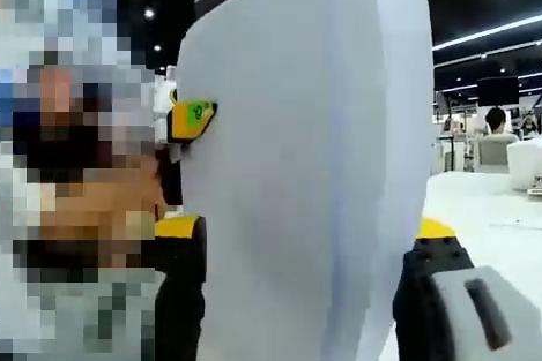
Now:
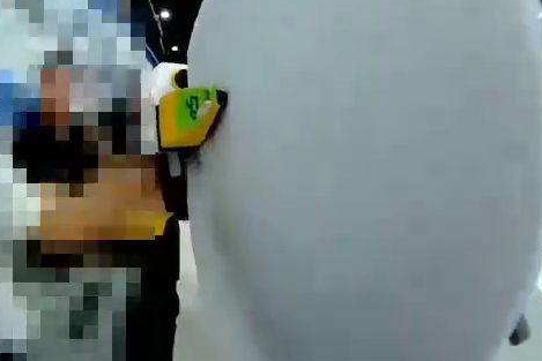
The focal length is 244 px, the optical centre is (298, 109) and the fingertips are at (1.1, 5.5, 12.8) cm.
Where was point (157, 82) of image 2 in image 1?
[162, 95]
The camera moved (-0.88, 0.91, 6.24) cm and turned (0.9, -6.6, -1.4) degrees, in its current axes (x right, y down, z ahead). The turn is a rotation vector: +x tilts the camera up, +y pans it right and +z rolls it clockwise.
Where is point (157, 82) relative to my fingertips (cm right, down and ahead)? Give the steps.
In image 1: (162, 95)
Lens distortion: too large to triangulate
Depth ~ 19.3 cm
Right of the camera ~ -12.7 cm
Down from the camera ~ -2.5 cm
Offset = (right, down, depth) - fingertips = (-12.7, -2.5, 19.3) - (1.1, 5.5, 12.8) = (-13.8, -8.0, 6.5) cm
Between the fingers? no
